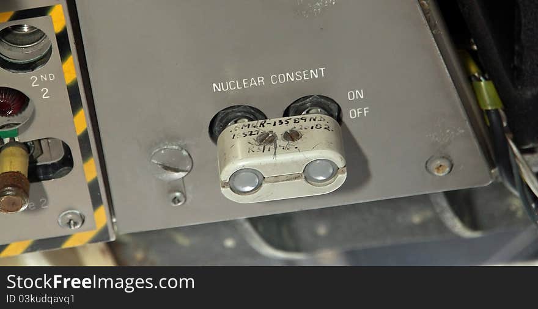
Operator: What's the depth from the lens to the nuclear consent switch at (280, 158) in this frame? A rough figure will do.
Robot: Roughly 34 cm.
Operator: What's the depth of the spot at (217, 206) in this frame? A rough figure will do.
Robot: Roughly 40 cm.
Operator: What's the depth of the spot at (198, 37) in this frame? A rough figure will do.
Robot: Roughly 35 cm.
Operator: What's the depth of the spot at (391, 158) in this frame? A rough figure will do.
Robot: Roughly 39 cm.
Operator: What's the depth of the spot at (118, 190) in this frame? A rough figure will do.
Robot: Roughly 39 cm.
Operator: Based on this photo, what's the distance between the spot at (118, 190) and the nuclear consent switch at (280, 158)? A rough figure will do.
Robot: approx 8 cm
